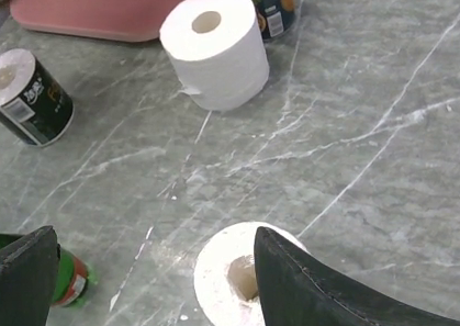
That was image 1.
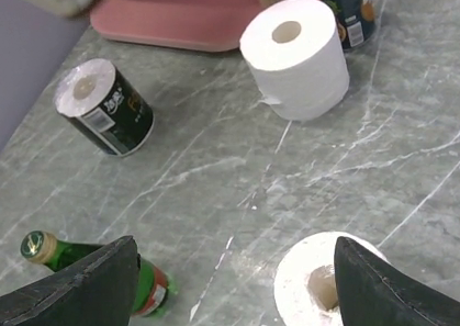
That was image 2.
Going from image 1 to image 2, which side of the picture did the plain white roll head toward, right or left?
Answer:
right
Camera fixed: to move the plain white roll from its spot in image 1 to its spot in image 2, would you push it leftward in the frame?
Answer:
no
